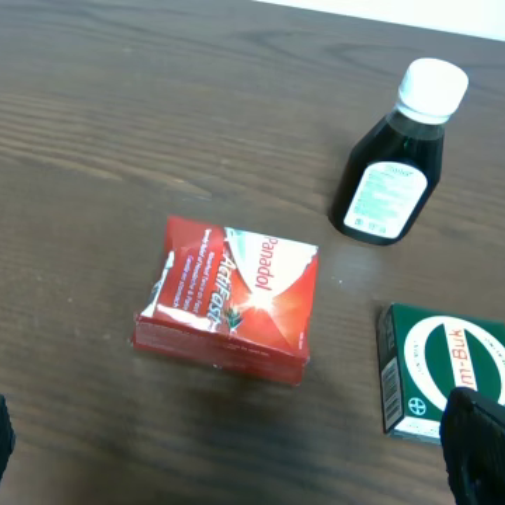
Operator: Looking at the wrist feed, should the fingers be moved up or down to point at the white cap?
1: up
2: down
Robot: 1
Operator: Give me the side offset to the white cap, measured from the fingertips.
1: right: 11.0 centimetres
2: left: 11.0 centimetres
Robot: 1
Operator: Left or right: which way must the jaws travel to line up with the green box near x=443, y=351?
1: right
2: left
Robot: 1
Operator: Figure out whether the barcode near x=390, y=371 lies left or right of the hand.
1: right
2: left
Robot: 1
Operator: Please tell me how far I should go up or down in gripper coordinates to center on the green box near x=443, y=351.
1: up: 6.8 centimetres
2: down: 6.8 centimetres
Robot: 2
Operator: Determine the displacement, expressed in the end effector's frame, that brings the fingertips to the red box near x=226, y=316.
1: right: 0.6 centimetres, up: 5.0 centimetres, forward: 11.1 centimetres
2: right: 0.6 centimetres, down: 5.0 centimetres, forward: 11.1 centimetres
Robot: 2
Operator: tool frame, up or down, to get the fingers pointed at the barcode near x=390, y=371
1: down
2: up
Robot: 1
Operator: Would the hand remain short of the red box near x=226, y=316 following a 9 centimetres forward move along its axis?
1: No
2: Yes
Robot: 2
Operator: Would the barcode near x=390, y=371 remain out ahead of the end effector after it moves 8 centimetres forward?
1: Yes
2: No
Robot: 1
